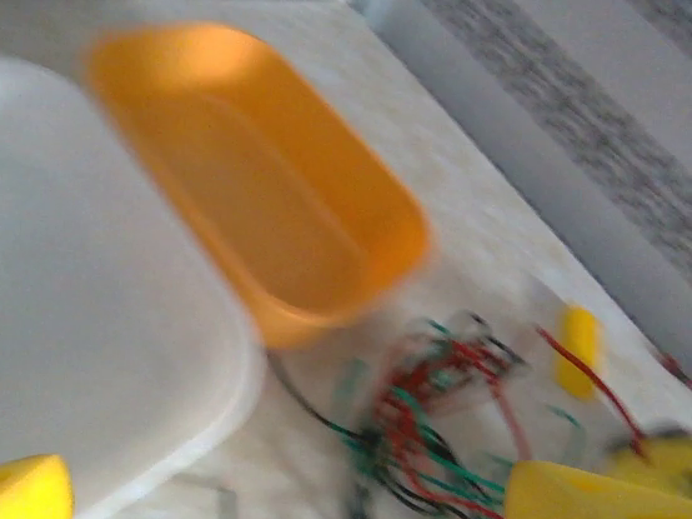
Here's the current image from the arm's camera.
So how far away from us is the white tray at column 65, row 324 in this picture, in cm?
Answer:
27.3 cm
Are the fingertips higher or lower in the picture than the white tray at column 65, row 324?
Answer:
lower
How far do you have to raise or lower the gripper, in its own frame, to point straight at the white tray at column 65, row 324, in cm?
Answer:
5.8 cm down
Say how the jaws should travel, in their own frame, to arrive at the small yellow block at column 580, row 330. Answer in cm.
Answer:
26.1 cm right; 14.0 cm down; 31.2 cm forward
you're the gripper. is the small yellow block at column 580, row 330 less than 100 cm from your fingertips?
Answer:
yep
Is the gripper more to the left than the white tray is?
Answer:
nope
